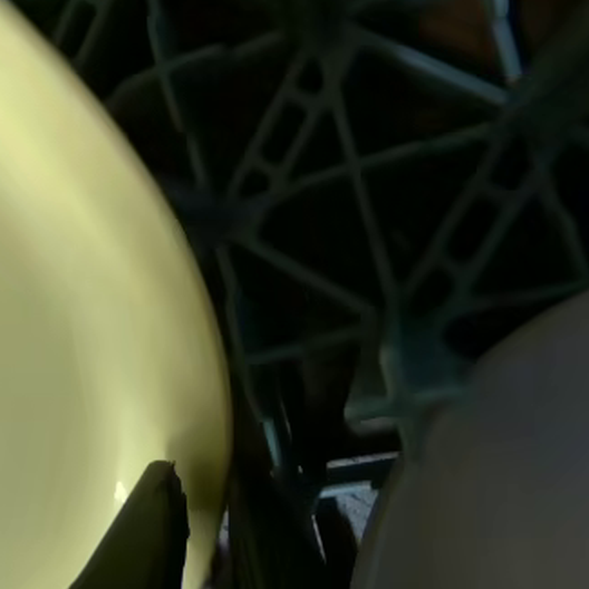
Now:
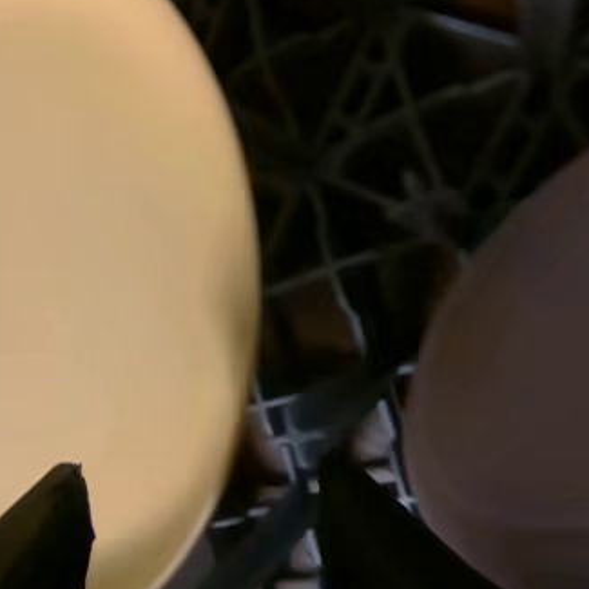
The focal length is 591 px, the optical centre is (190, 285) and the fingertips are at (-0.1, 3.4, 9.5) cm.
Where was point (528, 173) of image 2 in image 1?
[494, 263]
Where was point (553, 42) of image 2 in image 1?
[541, 99]
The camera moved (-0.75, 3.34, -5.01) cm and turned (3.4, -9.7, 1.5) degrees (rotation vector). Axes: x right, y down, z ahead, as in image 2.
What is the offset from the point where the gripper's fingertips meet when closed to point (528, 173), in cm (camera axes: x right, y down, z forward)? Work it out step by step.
Match in image 1: (494, 263)
Lens distortion: small
Corrected for the turn = (494, 263) rotated by (-3.4, 9.7, -1.5) degrees = (633, 287)
Disparity in y = 287 − 173 = 114 px
Pixels from centre = 287 − 285 = 2 px
Depth = (focal length × move down − pixels from centre × move ahead) / disparity = (591 × 3.34 − 2 × (-5.01)) / 114 = (1973.94 − (-10.02)) / 114 = 1983.96 / 114 = 17.4 cm
Right of the camera = (x − centre x) × depth / focal length = (528 − 190) × 17.4 / 591 = 10.0 cm
Down from the camera = (y − centre y) × depth / focal length = (173 − 285) × 17.4 / 591 = -3.3 cm
Offset = (right, down, depth) − fingertips = (10.0, -3.3, 17.4) − (-0.1, 3.4, 9.5) = (10.1, -6.7, 7.9) cm
Between the fingers? no
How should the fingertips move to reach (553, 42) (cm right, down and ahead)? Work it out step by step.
Match in image 1: (541, 99)
Lens distortion: small
Corrected for the turn = (541, 99) rotated by (-3.4, 9.7, -1.5) degrees = (679, 105)
Disparity in x = 679 − 553 = 126 px
Pixels from centre = 679 − 190 = 489 px
Depth = (focal length × move right − pixels from centre × move ahead) / disparity = (591 × (-0.75) − 489 × (-5.01)) / 126 = (-443.25 − (-2449.89)) / 126 = 2006.64 / 126 = 15.9 cm
Right of the camera ≈ 9.9 cm
Down from the camera ≈ -6.7 cm
Offset = (right, down, depth) − fingertips = (9.9, -6.7, 15.9) − (-0.1, 3.4, 9.5) = (10.0, -10.1, 6.4) cm
Between the fingers? no
